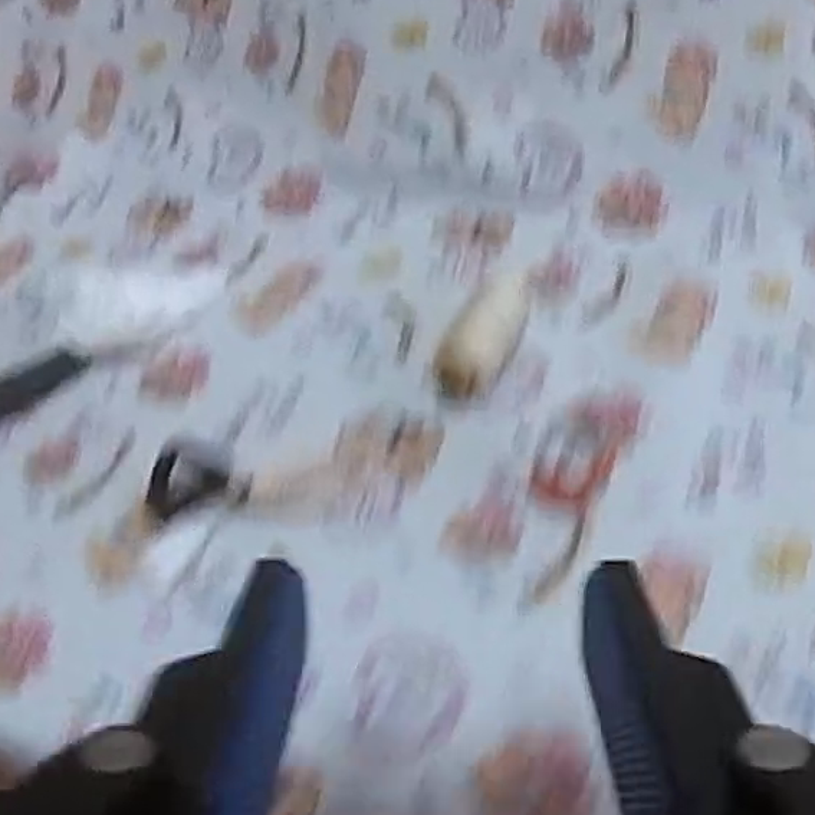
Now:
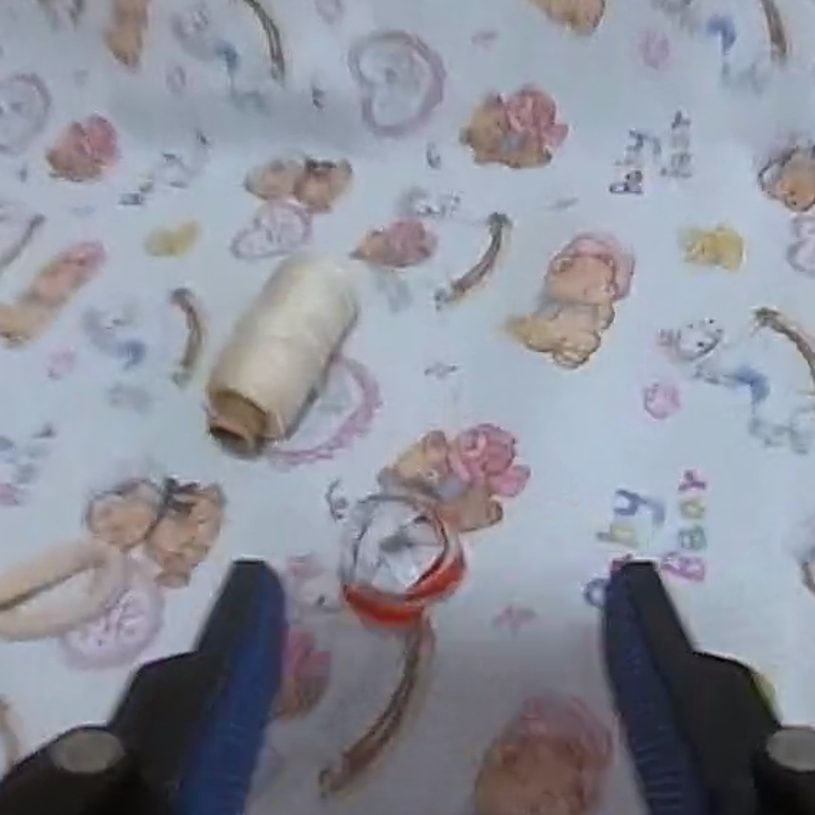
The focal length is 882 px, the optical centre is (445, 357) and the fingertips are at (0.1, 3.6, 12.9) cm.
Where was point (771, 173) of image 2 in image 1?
[812, 244]
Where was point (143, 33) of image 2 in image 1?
[351, 110]
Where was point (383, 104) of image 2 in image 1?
[537, 180]
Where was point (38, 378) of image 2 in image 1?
[282, 352]
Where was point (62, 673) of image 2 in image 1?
[324, 546]
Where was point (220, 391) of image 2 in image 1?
[446, 361]
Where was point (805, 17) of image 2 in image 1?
out of view
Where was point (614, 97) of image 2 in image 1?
[704, 184]
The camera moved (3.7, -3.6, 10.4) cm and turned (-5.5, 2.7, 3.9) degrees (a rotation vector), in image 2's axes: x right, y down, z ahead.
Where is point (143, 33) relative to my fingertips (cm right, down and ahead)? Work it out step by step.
Match in image 1: (351, 110)
Lens distortion: too large to triangulate
Estimated depth ≈ 30.0 cm
Right of the camera ≈ -11.3 cm
Down from the camera ≈ -12.1 cm
Offset = (right, down, depth) - fingertips = (-11.3, -12.1, 30.0) - (0.1, 3.6, 12.9) = (-11.4, -15.7, 17.1) cm
Between the fingers? no
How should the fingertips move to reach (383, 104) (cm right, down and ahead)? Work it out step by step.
Match in image 1: (537, 180)
Lens distortion: small
Corrected for the turn = (537, 180) rotated by (5.5, -2.7, -3.9) degrees = (481, 86)
Parallax in x = 481 - 383 = 98 px
Pixels from centre = 481 - 445 = 36 px
Depth = (focal length × move right - pixels from centre × move ahead) / parallax = (882 × 3.7 - 36 × 10.4) / 98 = (3263.4 - 374.4) / 98 = 2889 / 98 = 29.5 cm
Right of the camera ≈ -2.1 cm
Down from the camera ≈ -8.7 cm
Offset = (right, down, depth) - fingertips = (-2.1, -8.7, 29.5) - (0.1, 3.6, 12.9) = (-2.2, -12.3, 16.6) cm
Between the fingers? no
